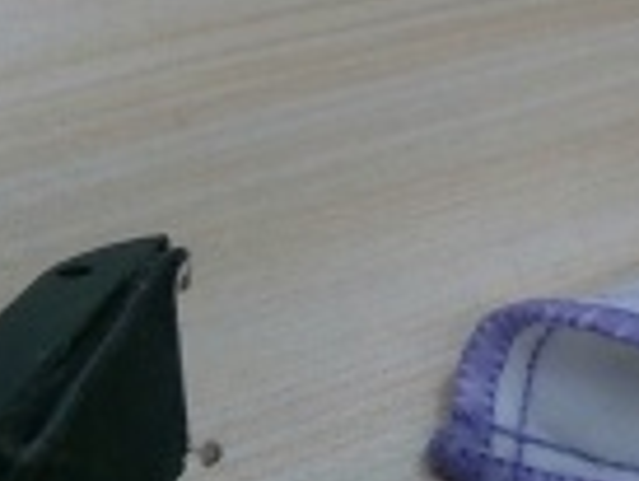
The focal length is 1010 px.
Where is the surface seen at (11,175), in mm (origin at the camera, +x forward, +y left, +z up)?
(157, 45, 10)

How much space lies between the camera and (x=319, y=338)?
5.85 inches

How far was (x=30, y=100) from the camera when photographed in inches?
6.50

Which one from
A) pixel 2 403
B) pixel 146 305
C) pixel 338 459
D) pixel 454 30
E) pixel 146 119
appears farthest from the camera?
pixel 454 30

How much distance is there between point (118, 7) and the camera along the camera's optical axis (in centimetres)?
18.0

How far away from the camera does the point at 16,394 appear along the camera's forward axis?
73 mm

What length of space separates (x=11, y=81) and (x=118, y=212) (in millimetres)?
30

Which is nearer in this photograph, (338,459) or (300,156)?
(338,459)

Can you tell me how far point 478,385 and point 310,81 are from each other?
63 mm

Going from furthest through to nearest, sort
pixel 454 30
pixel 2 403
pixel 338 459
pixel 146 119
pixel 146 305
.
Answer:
pixel 454 30
pixel 146 119
pixel 338 459
pixel 146 305
pixel 2 403

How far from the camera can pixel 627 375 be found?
0.149 m

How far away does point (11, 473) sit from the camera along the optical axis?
69 millimetres

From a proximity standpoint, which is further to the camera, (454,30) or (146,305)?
(454,30)

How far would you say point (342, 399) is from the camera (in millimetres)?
144

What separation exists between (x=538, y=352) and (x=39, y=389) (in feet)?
0.292

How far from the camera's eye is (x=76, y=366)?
0.080 m

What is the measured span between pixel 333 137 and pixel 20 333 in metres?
0.096

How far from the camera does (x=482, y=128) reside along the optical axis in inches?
7.02

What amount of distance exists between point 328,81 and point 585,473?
8.0 centimetres

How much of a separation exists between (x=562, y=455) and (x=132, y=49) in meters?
0.097

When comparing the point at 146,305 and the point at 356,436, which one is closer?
the point at 146,305

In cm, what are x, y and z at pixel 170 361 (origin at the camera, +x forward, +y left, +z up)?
(9.8, 1.4, -1.1)

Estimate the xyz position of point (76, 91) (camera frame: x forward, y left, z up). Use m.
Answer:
(0.168, 0.038, 0.024)
